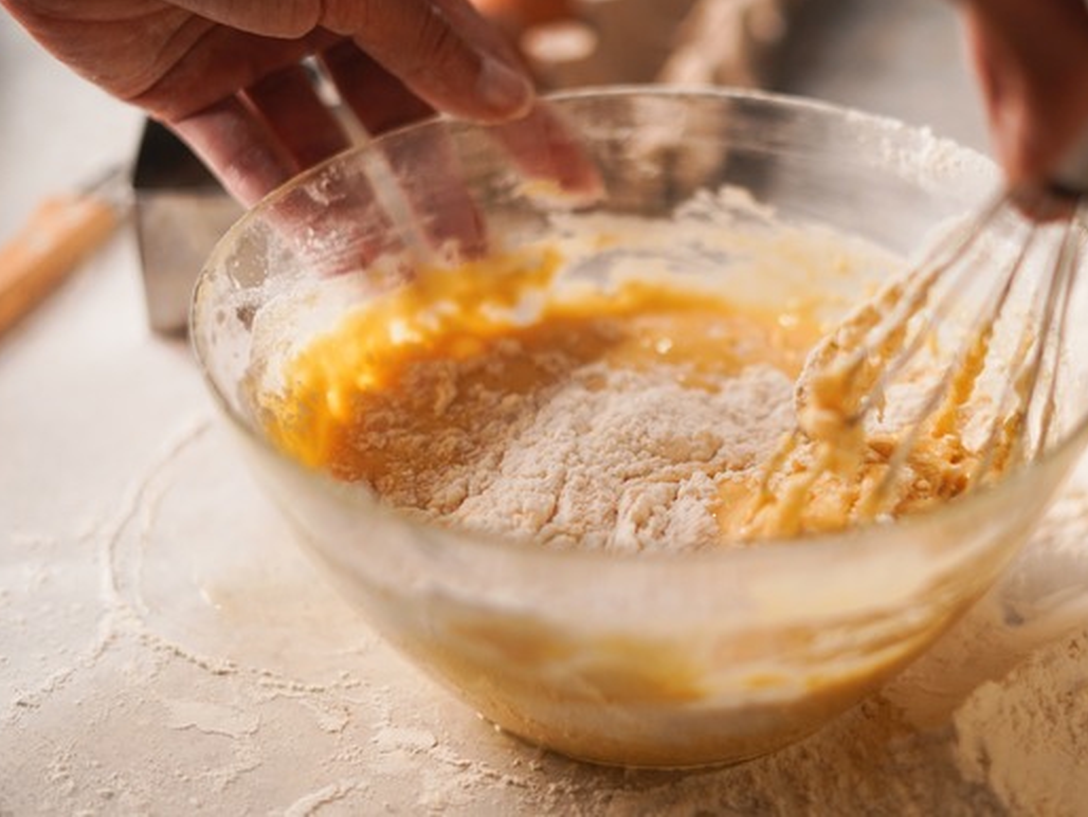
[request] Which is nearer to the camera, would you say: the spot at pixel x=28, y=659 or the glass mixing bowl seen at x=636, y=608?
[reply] The glass mixing bowl seen at x=636, y=608
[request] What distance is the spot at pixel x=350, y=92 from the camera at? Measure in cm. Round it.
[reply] Approx. 65 centimetres
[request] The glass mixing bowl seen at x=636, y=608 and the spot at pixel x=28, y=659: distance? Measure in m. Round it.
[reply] Approx. 0.19 metres
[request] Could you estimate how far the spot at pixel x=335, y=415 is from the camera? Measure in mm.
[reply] Approx. 571 millimetres
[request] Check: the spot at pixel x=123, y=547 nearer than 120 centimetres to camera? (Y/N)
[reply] Y
